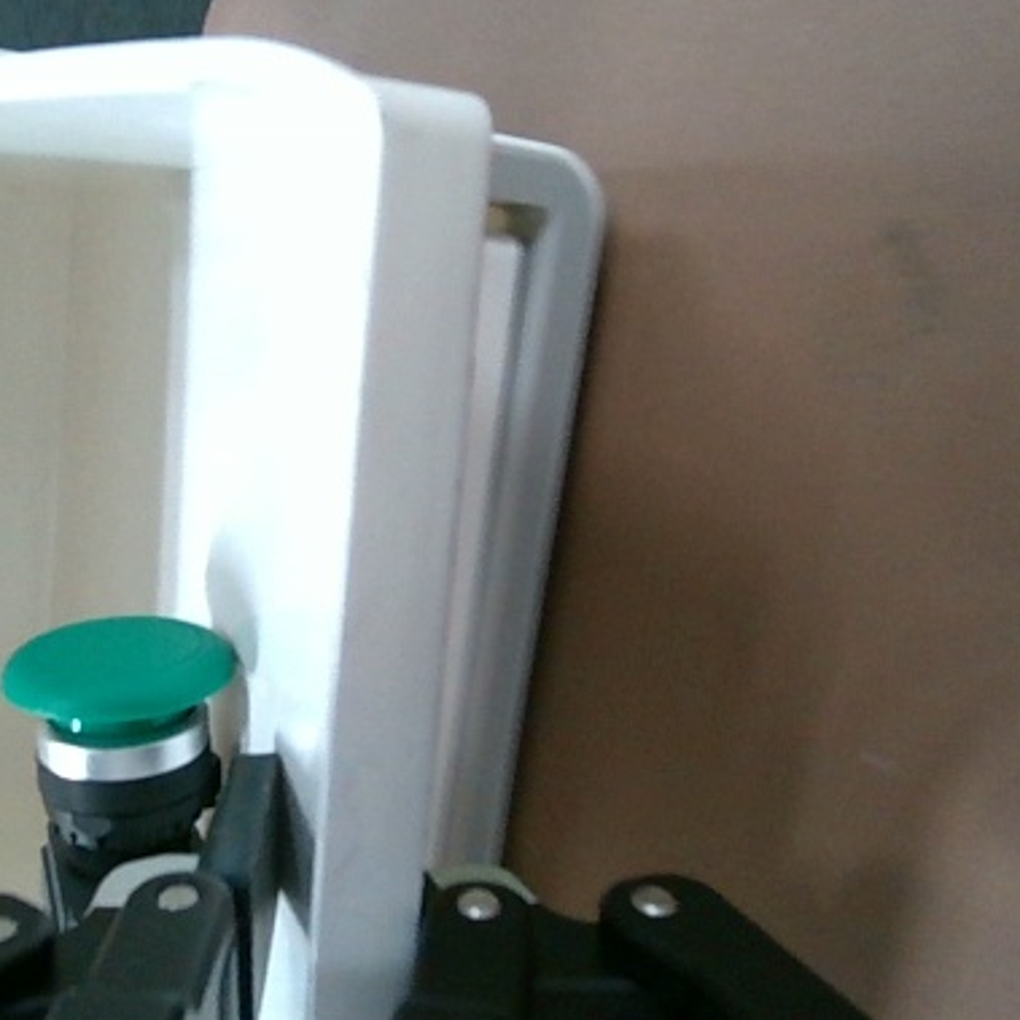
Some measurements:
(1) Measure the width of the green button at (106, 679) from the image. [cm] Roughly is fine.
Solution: approx. 3cm
